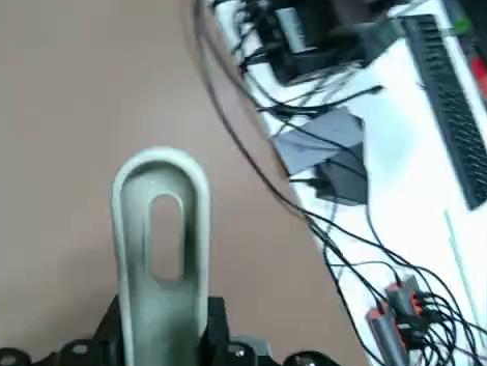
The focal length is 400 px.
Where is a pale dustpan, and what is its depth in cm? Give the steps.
Location: (165, 315)
Edges: (119, 288), (207, 288)
Size in the image = 207 − 119 = 88 px
True size ≈ 2.8 cm
Depth = focal length × true size ÷ size in the image = 400 × 2.8 ÷ 88 = 12.7 cm
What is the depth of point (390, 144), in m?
0.758
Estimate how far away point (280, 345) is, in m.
0.538
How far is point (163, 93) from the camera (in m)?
0.525
